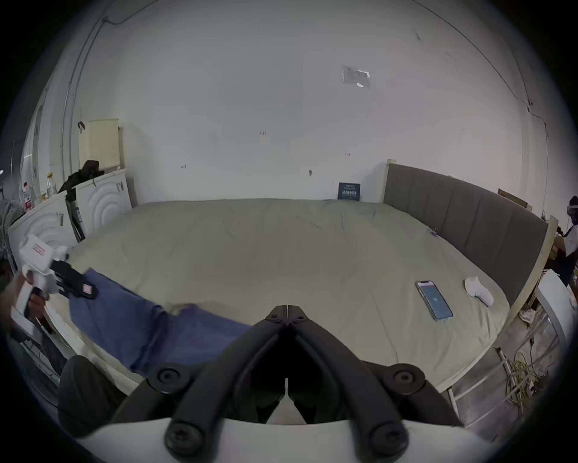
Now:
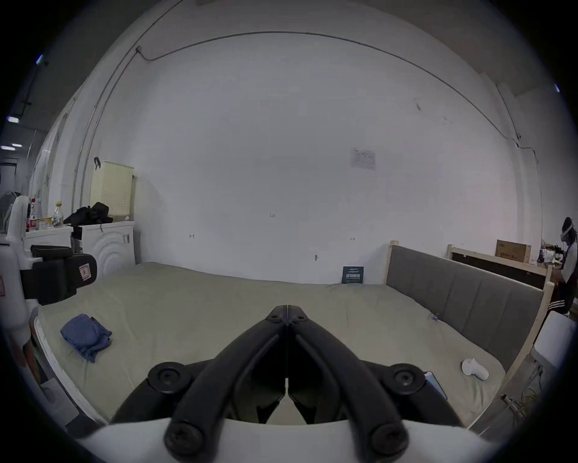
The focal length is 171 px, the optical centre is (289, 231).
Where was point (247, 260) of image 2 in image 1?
[241, 181]
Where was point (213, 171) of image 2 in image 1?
[198, 101]
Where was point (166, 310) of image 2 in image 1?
[160, 233]
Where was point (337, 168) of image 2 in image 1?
[328, 85]
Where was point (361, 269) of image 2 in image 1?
[358, 186]
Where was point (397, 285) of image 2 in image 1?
[394, 202]
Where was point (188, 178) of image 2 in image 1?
[173, 113]
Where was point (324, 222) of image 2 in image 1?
[316, 137]
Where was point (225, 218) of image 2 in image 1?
[215, 142]
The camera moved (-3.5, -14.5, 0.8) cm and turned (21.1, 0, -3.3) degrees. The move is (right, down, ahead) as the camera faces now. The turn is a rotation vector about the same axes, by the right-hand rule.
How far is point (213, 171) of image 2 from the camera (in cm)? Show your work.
Same point in image 1: (198, 101)
Lens distortion: too large to triangulate
Estimated depth ≈ 116.8 cm
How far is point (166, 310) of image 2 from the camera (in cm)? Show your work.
Same point in image 1: (160, 233)
Lens distortion: too large to triangulate
Estimated depth ≈ 58.1 cm
